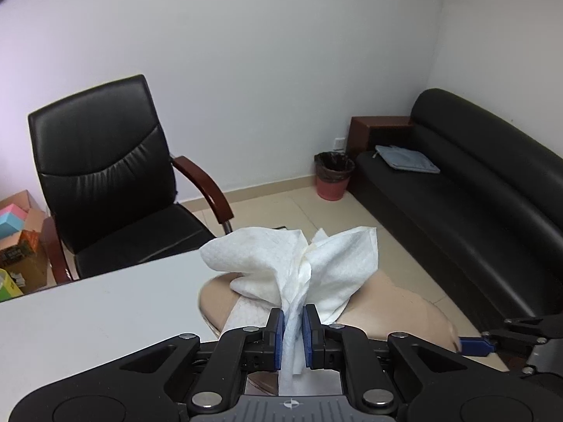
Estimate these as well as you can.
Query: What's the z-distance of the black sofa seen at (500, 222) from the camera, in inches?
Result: About 54.0 in.
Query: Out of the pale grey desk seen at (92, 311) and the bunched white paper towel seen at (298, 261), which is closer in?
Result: The bunched white paper towel, it seems.
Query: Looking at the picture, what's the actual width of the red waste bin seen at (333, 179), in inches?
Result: 9.3 in
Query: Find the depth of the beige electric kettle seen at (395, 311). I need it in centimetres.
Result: Roughly 18.2 cm from the viewpoint.
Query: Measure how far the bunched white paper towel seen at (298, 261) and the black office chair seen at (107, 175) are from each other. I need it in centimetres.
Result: That's roughly 98.7 cm.
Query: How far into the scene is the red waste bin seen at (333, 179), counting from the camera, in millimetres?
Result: Around 1839 mm.
